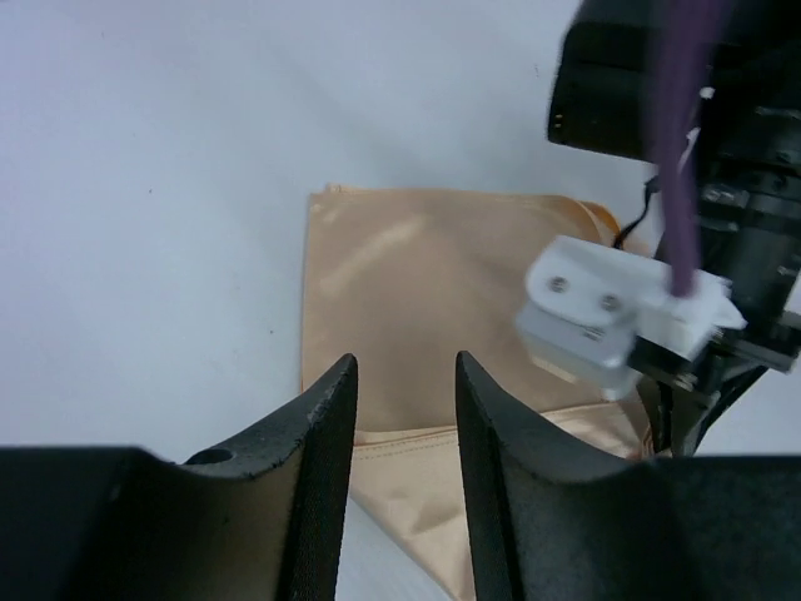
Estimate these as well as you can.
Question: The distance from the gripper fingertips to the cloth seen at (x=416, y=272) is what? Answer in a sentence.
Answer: The distance from the fingertips to the cloth seen at (x=416, y=272) is 173 millimetres.

